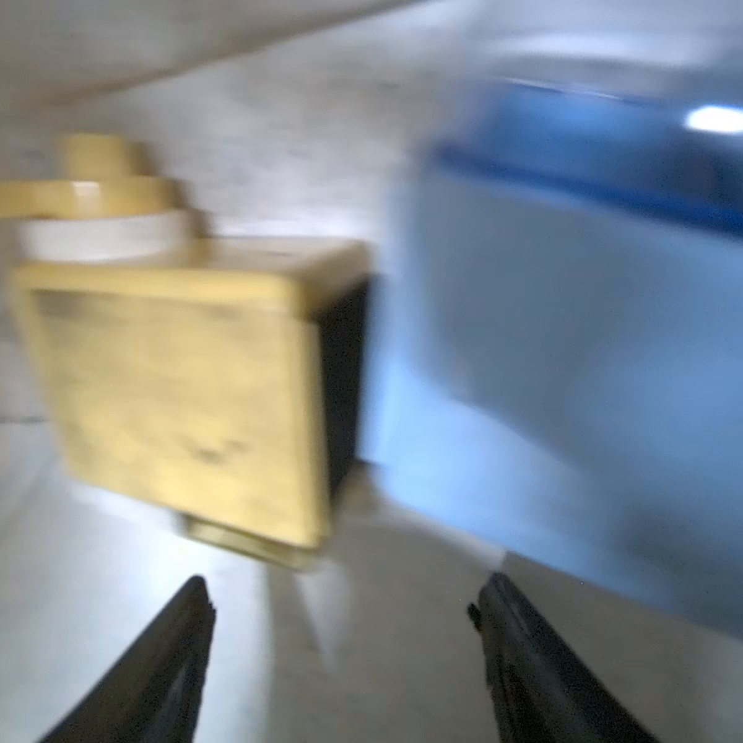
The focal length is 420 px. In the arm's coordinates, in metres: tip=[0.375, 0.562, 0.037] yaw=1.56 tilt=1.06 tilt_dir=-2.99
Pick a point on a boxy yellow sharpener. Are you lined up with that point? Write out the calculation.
Boxy yellow sharpener: at (184, 386)
Going straight down, the gripper lands at: (368, 608)
Gap right in the picture: about -0.023 m
Gap up in the picture: about 0.033 m
Picture right, in the arm's axes = (cos(yaw), sin(yaw)) = (cos(1.56), sin(1.56)) = (0.011, 1.000)
Picture up, in the arm's axes = (-sin(yaw), cos(yaw)) = (-1.000, 0.011)
Move = gap right * picture right + gap up * picture up = -0.023 * (0.011, 1.000) + 0.033 * (-1.000, 0.011) = (-0.033, -0.023) m
Goal = tip + move = (0.375, 0.562) + (-0.033, -0.023) = (0.342, 0.539) m
Length of the move = sqrt((-0.033)^2 + (-0.023)^2) = 0.040 m
Lined up (within 0.02 m)? 0.040 >= 0.02, so no
